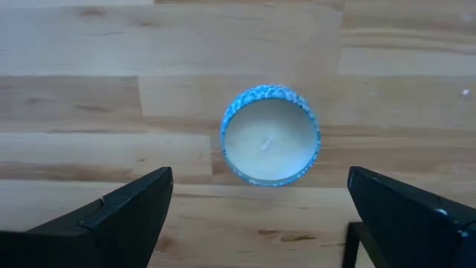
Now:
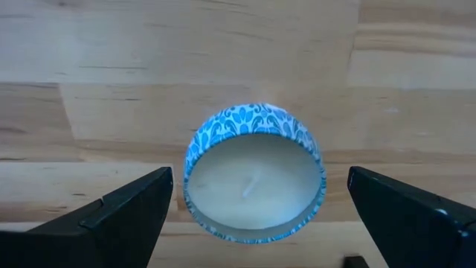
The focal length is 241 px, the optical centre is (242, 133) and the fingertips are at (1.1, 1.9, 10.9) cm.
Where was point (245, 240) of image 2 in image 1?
[263, 184]
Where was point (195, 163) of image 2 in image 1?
[229, 120]
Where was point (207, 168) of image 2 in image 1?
[237, 129]
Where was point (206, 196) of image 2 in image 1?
[236, 150]
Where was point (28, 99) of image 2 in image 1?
[115, 87]
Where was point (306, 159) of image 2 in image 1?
[306, 121]
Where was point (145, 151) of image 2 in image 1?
[191, 124]
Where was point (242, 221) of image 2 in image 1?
[261, 171]
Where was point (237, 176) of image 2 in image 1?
[258, 136]
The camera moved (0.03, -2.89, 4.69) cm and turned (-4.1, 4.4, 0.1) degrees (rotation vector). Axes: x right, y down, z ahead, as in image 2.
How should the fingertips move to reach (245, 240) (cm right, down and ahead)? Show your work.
Match in image 1: (263, 184)
Lens distortion: small
Without the rotation = (263, 184) rotated by (4.1, -4.4, -0.1) degrees = (244, 166)
Shift in y = 166 - 240 = -74 px
Pixels from centre = 166 - 133 = 33 px
Depth = (focal length * move down - pixels from centre * move ahead) / shift = (241 * (-2.89) - 33 * 4.69) / (-74) = (-696.49 - 154.77) / (-74) = -851.26 / (-74) = 11.5 cm
Right of the camera = (x - centre x) * depth / focal length = (245 - 242) * 11.5 / 241 = 0.1 cm
Down from the camera = (y - centre y) * depth / focal length = (240 - 133) * 11.5 / 241 = 5.1 cm
From the fingertips = (right, down, depth) - fingertips = (0.1, 5.1, 11.5) - (1.1, 1.9, 10.9) = (-1.0, 3.2, 0.6) cm
Between the fingers? no
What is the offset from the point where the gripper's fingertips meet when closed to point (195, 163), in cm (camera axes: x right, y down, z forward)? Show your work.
Match in image 1: (229, 120)
Lens distortion: small
Without the rotation = (229, 120) rotated by (4.1, -4.4, -0.1) degrees = (210, 102)
Shift in y = 102 - 163 = -61 px
Pixels from centre = 102 - 133 = -31 px
Depth = (focal length * move down - pixels from centre * move ahead) / shift = (241 * (-2.89) - (-31) * 4.69) / (-61) = (-696.49 - (-145.39)) / (-61) = -551.1 / (-61) = 9.0 cm
Right of the camera = (x - centre x) * depth / focal length = (195 - 242) * 9.0 / 241 = -1.8 cm
Down from the camera = (y - centre y) * depth / focal length = (163 - 133) * 9.0 / 241 = 1.1 cm
From the fingertips = (right, down, depth) - fingertips = (-1.8, 1.1, 9.0) - (1.1, 1.9, 10.9) = (-2.9, -0.8, -1.9) cm
Between the fingers? maybe
